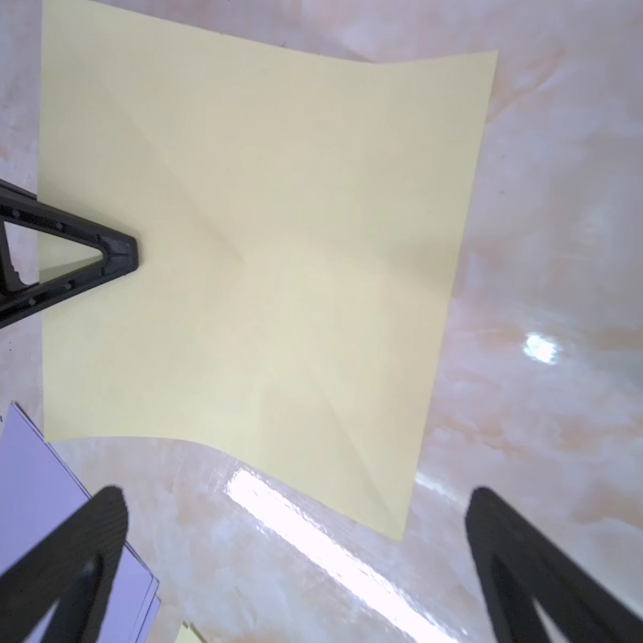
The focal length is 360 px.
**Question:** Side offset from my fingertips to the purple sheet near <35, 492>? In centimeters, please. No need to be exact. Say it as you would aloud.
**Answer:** Twenty-one centimetres left

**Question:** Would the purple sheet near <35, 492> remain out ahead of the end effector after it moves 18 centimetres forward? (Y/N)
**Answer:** N

